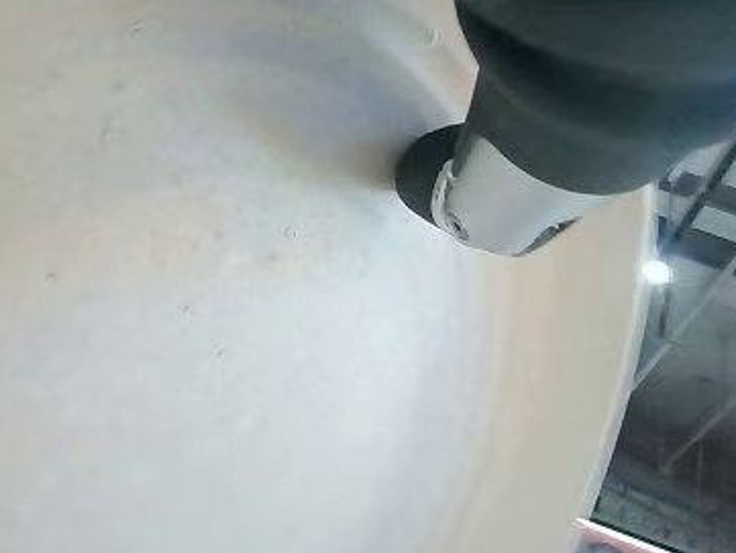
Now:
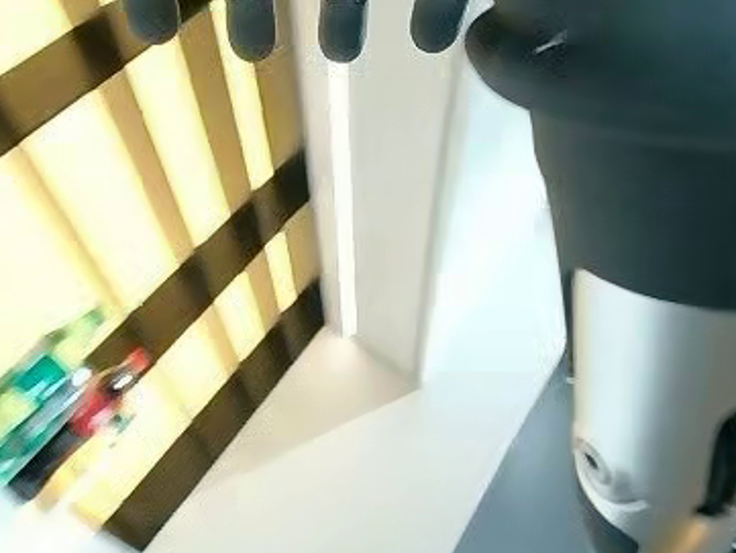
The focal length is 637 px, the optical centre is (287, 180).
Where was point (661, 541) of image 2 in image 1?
moved
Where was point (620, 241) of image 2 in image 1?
on the gripper
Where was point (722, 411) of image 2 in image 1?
on the gripper
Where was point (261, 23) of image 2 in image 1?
moved
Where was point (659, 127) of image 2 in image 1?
on the gripper
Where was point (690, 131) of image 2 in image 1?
on the gripper
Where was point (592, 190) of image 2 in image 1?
on the gripper
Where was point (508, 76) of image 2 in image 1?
on the gripper
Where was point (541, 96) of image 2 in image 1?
on the gripper
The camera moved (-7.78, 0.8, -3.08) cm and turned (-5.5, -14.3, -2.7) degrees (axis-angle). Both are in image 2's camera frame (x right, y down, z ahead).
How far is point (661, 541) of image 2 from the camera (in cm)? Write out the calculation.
Same point in image 1: it moved, so can't triangulate
Depth by eye: about 12.5 cm
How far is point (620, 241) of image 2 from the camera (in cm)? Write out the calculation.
Same point in image 1: it moves with the camera, so can't triangulate
Depth by eye: about 8.3 cm
